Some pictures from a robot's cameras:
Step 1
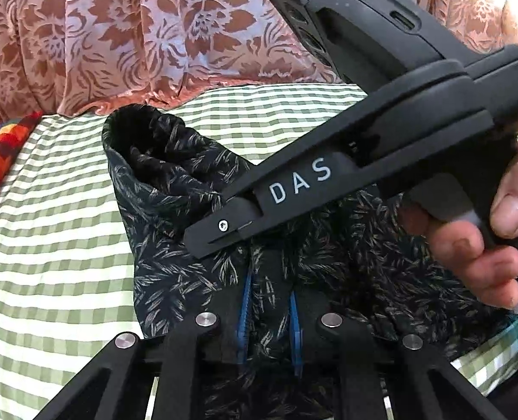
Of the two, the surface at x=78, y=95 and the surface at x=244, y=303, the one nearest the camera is the surface at x=244, y=303.
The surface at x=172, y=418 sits 1.6 inches from the camera.
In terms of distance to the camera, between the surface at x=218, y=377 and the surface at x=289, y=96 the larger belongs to the surface at x=289, y=96.
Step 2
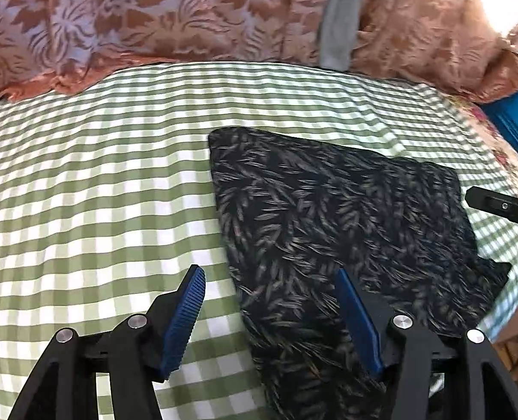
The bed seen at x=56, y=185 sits 8.6 inches from the camera.
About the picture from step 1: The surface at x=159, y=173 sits 5.7 inches from the camera.
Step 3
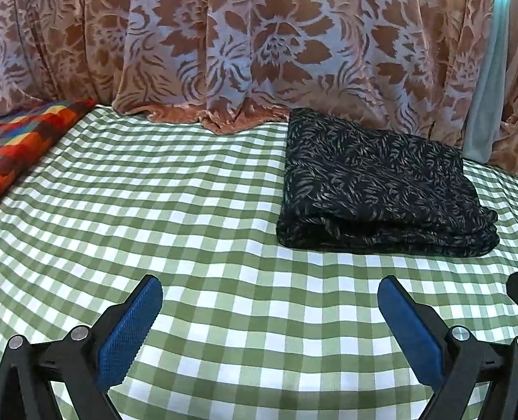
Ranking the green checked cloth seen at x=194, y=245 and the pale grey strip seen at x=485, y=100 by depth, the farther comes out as the pale grey strip.
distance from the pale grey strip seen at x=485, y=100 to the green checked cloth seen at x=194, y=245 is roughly 21.0 inches
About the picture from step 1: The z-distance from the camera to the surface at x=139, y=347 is 2.5 inches.
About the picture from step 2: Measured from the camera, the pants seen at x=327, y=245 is 6.5 inches away.
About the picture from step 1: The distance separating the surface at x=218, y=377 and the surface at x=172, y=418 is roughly 1.0 inches.
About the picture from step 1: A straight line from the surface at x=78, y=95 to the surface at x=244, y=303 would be 21.4 inches long.
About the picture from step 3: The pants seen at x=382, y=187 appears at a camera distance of 9.6 inches.
